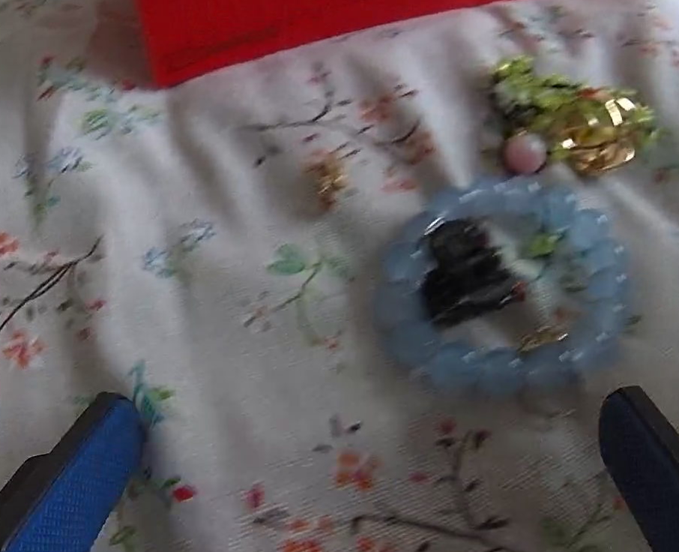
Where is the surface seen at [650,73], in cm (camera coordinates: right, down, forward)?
(12.3, -7.8, 18.1)

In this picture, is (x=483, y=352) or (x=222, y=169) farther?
(x=222, y=169)

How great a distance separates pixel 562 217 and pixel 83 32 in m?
0.190

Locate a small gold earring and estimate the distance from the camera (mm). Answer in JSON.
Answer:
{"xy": [327, 180], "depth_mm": 160}

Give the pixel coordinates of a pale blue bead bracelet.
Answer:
(477, 367)

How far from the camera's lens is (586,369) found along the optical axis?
0.129 m

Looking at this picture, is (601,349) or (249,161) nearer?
(601,349)

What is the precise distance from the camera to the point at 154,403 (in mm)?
124

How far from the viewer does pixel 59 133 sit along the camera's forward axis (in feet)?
0.519

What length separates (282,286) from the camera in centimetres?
14.3

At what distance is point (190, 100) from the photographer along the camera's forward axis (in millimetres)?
175

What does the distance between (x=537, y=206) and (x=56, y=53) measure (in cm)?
18.1

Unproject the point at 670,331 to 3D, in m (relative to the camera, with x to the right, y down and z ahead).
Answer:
(0.092, 0.017, 0.133)

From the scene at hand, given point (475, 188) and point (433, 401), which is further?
point (475, 188)

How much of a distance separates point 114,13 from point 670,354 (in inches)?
9.33

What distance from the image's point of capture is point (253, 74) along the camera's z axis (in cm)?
18.0

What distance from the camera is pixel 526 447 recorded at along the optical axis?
0.120 metres

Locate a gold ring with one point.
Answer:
[575, 119]

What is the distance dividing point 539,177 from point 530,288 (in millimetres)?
42

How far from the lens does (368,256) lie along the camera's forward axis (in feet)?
0.491
